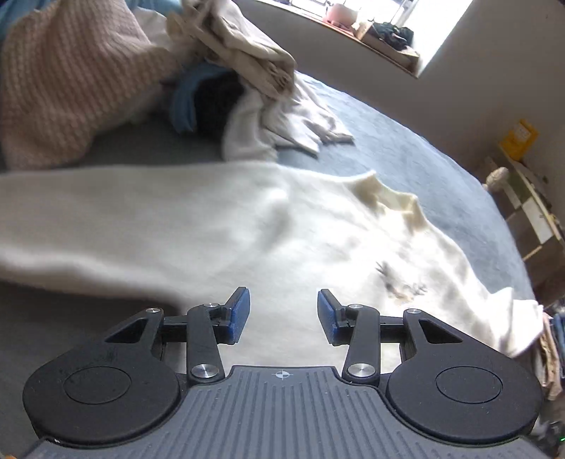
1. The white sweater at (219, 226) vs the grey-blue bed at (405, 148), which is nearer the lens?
white sweater
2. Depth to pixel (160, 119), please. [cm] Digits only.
34
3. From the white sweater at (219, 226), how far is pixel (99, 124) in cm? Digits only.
21
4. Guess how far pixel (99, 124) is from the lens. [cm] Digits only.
25
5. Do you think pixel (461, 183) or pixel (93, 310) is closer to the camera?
pixel (93, 310)
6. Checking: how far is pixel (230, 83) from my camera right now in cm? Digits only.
35
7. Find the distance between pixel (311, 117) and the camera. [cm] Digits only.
47
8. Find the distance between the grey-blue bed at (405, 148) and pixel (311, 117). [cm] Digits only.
33
